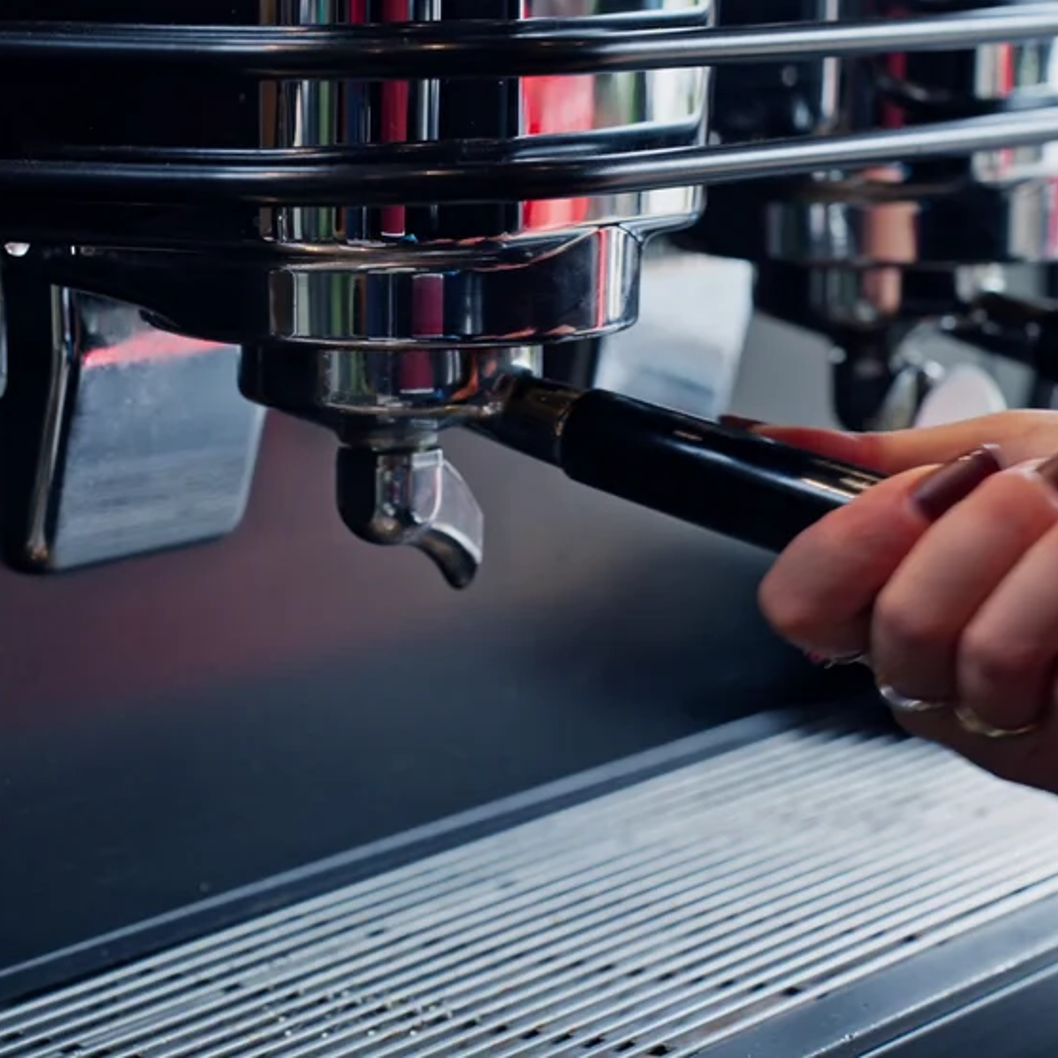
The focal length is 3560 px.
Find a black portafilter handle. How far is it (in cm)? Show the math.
Position in the image: (673, 460)
Edges: (487, 416), (850, 500)
Apparent size = √((850 − 487)² + (500 − 416)²) = 373 px
Actual size ≈ 8.1 cm
Distance = focal length × actual size ÷ apparent size = 3560 × 8.1 ÷ 373 = 77.3 cm
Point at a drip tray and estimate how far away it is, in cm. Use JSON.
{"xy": [620, 912], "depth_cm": 92.5}
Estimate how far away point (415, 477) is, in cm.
84.1
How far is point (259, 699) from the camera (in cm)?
96.4
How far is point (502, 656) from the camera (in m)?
1.028
